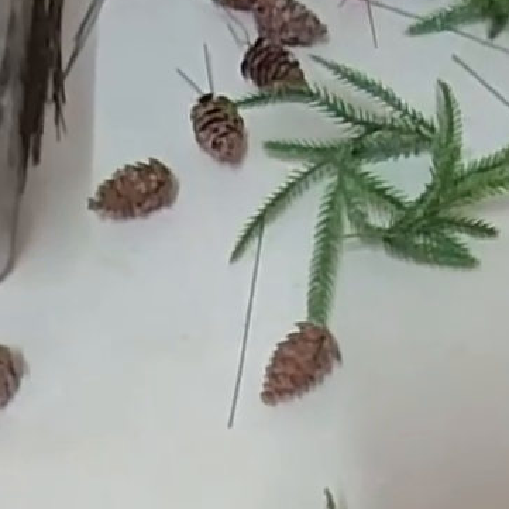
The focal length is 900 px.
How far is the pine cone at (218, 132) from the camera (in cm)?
42.1
